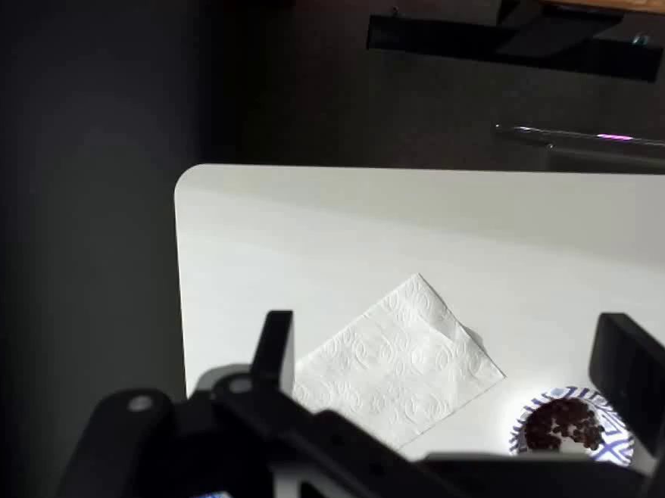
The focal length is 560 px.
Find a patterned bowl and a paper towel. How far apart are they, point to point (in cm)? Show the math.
Patterned bowl: at (616, 447), depth ≈ 70.8 cm
Paper towel: at (401, 368), depth ≈ 73.3 cm
Offset across the image ≈ 28.7 cm
Depth offset = 73.3 - 70.8 = 2.5 cm
Distance = √(offset across the image² + depth offset²) = √(28.7² + 2.5²) = 28.8 cm
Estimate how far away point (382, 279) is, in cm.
70.8
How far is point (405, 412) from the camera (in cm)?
75.0
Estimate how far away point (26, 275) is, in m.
1.032
